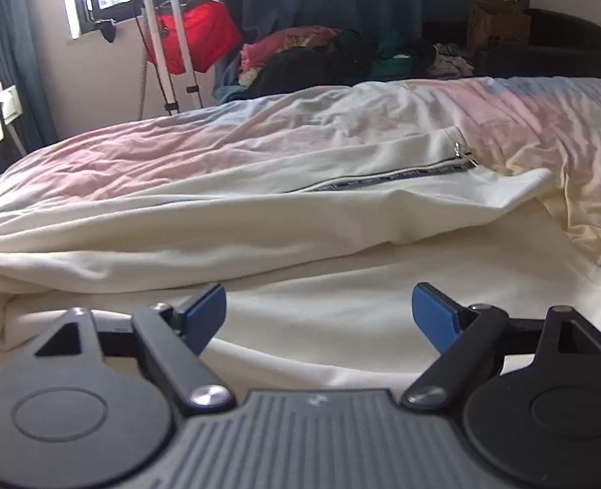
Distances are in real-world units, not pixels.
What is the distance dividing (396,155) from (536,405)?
48.8 cm

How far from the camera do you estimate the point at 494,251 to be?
340 millimetres

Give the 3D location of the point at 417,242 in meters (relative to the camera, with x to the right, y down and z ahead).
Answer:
(0.119, 0.000, 0.369)

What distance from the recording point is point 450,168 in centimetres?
46.4

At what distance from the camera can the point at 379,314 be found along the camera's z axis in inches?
12.06

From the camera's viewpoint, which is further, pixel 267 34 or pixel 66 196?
pixel 267 34

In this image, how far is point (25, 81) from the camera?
1.53 m

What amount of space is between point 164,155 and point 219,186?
17.9 cm

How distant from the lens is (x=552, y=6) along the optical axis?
1.20m

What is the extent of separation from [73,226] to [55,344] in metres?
0.44

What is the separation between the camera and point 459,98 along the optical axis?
24.30 inches

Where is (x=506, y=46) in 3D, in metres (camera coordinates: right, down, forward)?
(0.674, -0.632, 0.952)

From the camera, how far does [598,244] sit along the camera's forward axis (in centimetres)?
33.5

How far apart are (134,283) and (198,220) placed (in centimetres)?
9.9

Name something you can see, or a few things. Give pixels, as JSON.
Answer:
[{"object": "trouser leg", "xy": [262, 200]}]

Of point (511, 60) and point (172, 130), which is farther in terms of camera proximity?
point (511, 60)

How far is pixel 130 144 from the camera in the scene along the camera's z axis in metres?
0.63

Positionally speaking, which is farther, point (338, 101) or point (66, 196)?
point (338, 101)
